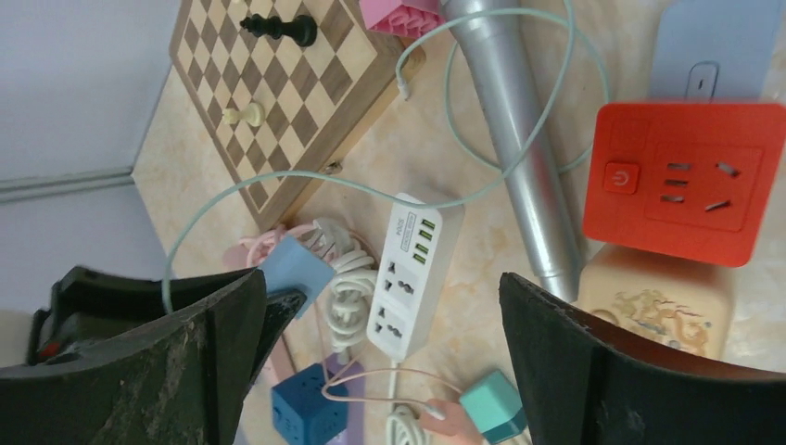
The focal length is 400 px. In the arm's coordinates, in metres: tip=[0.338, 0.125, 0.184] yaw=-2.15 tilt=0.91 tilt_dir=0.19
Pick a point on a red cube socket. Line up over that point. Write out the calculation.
Red cube socket: at (686, 157)
Where the gripper would land: (535, 215)
Gap right in the image ≈ 0.078 m
Gap up in the image ≈ 0.046 m
Image right, in the arm's axes = (cos(yaw), sin(yaw)) = (cos(-2.15), sin(-2.15)) = (-0.547, -0.837)
Image up, in the arm's axes = (-sin(yaw), cos(yaw)) = (0.837, -0.547)
Move = gap right × image right + gap up × image up = 0.078 × (-0.547, -0.837) + 0.046 × (0.837, -0.547) = (-0.004, -0.090) m
New position = tip + move = (0.338, 0.125) + (-0.004, -0.090) = (0.334, 0.035) m
Distance to move = √((-0.004)² + (-0.090)²) = 0.090 m
Already lined up (within 0.02 m)? 0.090 ≥ 0.02, so no
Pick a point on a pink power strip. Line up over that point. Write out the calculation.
Pink power strip: at (402, 18)
Where the gripper would land: (535, 215)
Gap right in the image ≈ -0.089 m
Gap up in the image ≈ 0.121 m
Image right, in the arm's axes = (cos(yaw), sin(yaw)) = (cos(-2.15), sin(-2.15)) = (-0.547, -0.837)
Image up, in the arm's axes = (-sin(yaw), cos(yaw)) = (0.837, -0.547)
Move = gap right × image right + gap up × image up = -0.089 × (-0.547, -0.837) + 0.121 × (0.837, -0.547) = (0.150, 0.008) m
New position = tip + move = (0.338, 0.125) + (0.150, 0.008) = (0.488, 0.133) m
Distance to move = √(0.150² + 0.008²) = 0.150 m
Already lined up (within 0.02 m)? 0.150 ≥ 0.02, so no
